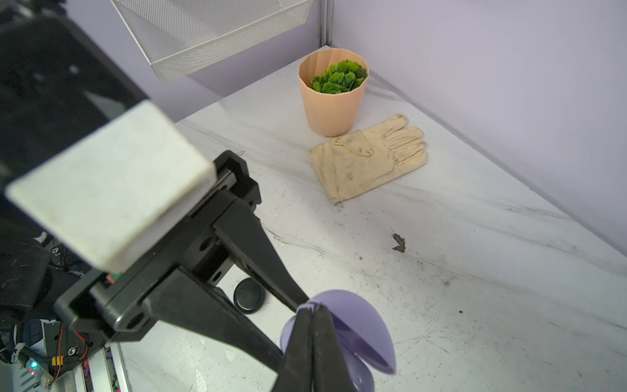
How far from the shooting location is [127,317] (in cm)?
9.7

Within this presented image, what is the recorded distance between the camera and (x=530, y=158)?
447mm

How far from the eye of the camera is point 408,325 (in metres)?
0.350

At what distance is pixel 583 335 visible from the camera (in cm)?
34.2

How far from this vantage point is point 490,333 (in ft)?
1.132

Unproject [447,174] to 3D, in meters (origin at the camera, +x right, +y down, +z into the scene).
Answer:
(0.271, -0.042, 0.468)

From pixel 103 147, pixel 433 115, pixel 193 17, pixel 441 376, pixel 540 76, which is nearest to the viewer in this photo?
pixel 103 147

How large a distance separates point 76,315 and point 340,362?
0.107 m

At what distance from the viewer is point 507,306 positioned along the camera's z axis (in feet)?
1.182

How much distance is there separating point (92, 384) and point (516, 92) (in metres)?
0.794

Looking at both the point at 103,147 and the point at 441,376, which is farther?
the point at 441,376

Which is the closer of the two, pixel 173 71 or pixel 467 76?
pixel 173 71

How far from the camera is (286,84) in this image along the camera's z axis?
1.993 ft

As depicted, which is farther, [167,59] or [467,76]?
[467,76]

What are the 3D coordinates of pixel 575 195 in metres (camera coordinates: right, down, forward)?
(0.475, -0.001, 0.425)

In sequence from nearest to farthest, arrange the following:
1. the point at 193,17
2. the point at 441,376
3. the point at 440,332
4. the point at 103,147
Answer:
the point at 103,147 → the point at 441,376 → the point at 440,332 → the point at 193,17

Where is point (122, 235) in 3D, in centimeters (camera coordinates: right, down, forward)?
(-3.7, 0.7, 4.5)

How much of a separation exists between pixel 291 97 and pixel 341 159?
22.8 cm

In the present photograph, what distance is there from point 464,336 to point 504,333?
0.192 ft

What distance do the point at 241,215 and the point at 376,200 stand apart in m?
0.360

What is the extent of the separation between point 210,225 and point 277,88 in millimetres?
560

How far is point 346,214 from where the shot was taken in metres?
0.433

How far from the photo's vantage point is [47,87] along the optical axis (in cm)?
4.4
